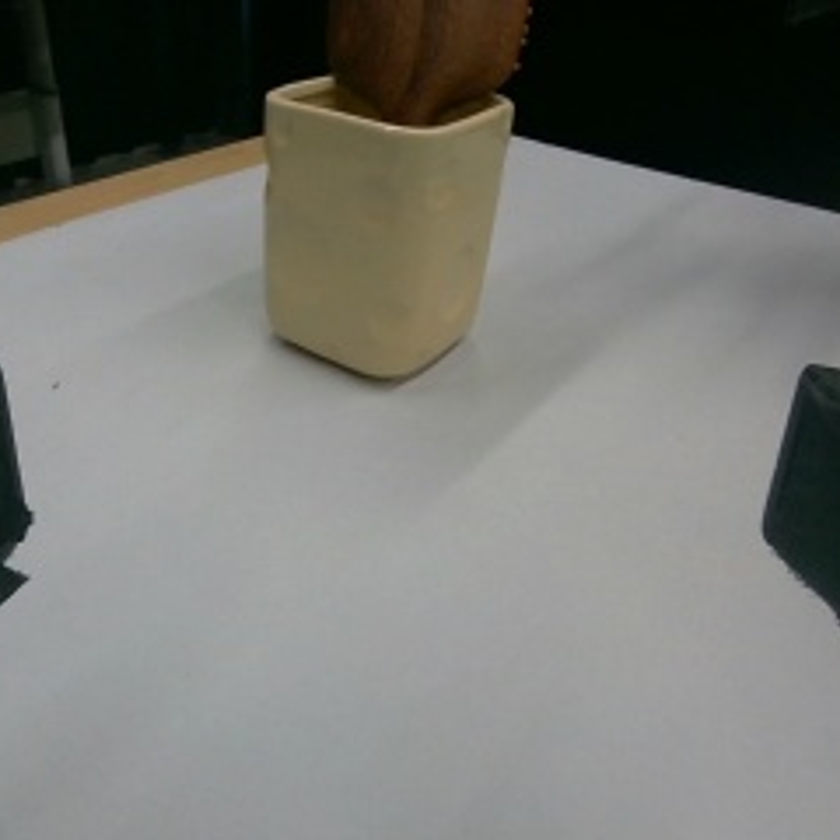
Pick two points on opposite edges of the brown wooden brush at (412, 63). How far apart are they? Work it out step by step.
Real size ~ 7.6 cm
Opposite edges: (330, 63), (516, 63)
Size in pixels = 516 - 330 = 186 px
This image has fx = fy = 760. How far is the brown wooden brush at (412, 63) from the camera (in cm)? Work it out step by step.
Depth = focal length * real size / size in pixels = 760 * 7.6 / 186 = 31.1 cm
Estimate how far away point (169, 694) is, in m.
0.200
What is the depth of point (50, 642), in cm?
21.1
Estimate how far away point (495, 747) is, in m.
0.194
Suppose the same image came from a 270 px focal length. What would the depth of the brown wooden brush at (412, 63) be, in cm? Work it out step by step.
Depth = focal length * real size / size in pixels = 270 * 7.6 / 186 = 11.0 cm
